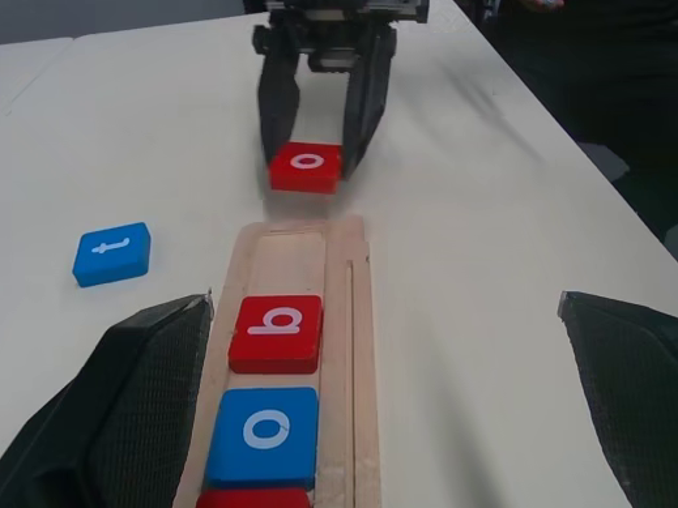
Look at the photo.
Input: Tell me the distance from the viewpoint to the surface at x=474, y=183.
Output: The surface at x=474, y=183 sits about 0.266 meters away.
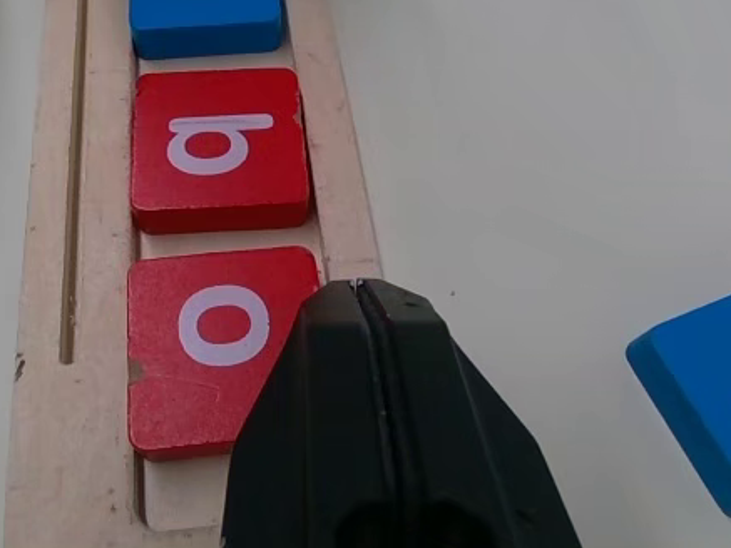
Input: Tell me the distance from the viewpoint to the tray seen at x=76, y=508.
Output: The tray seen at x=76, y=508 sits about 0.098 meters away.
